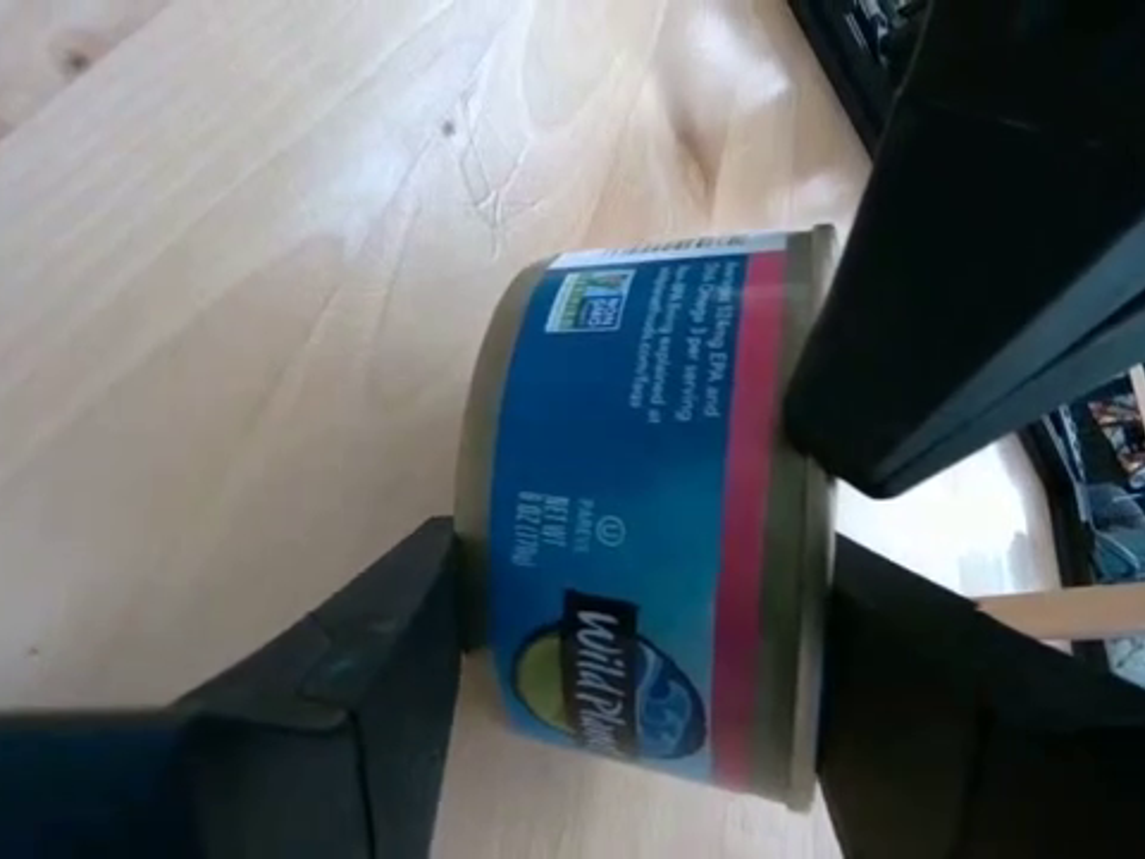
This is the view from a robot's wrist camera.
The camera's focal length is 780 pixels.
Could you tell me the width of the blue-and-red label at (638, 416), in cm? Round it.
Approximately 3 centimeters.
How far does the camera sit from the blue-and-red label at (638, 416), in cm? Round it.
I'd estimate 9 centimeters.
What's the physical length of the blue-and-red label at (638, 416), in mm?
Best guess, 64 millimeters.
